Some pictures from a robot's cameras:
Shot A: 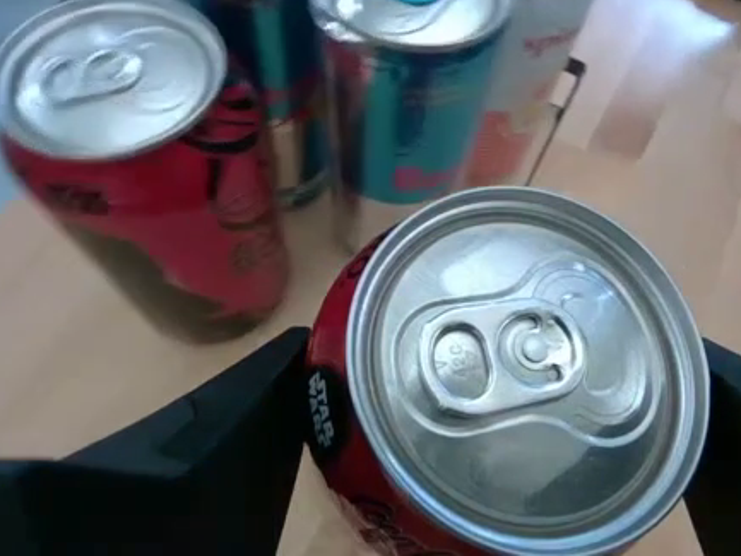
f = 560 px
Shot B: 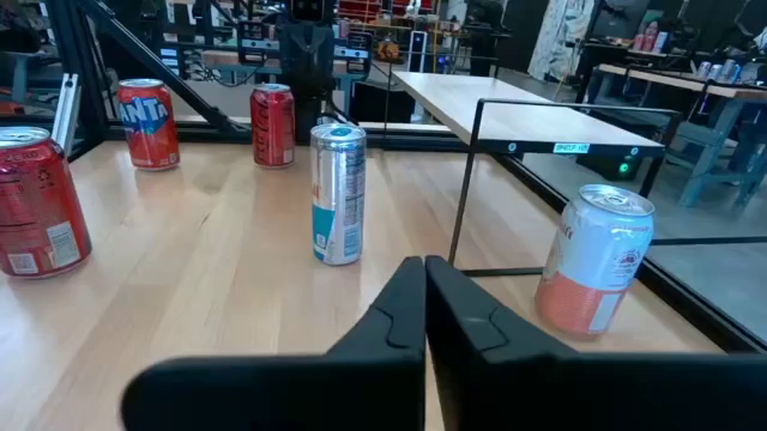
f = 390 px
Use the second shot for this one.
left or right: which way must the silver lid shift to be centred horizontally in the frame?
left
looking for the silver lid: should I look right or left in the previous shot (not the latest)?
right
